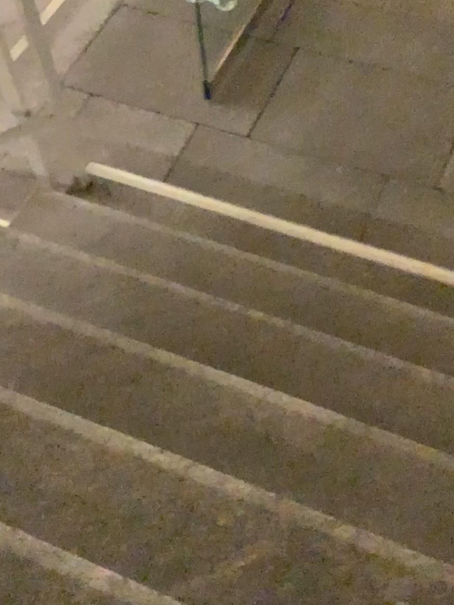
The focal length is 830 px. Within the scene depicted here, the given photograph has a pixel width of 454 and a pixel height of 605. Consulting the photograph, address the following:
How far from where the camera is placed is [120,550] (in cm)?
162

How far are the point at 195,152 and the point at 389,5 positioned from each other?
1.25 meters

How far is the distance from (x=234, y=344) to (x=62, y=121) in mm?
1533

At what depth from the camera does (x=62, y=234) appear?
2678 mm

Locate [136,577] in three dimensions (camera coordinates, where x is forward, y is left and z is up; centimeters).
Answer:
(158, 17, -51)

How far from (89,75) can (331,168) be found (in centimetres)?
116

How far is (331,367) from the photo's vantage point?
222 cm

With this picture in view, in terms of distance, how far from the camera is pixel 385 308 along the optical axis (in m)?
2.54

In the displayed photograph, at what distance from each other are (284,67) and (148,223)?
3.77 ft

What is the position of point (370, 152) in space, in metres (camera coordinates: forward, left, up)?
(3.25, -0.57, 0.59)

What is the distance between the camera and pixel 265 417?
1978 mm

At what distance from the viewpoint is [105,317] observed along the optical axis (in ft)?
7.46

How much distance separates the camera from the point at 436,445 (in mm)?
2018

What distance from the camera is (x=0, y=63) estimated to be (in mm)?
2485

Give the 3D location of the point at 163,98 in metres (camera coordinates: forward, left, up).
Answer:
(3.47, 0.27, 0.86)

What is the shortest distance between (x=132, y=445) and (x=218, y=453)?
0.23 m

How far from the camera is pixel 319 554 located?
1.60 m
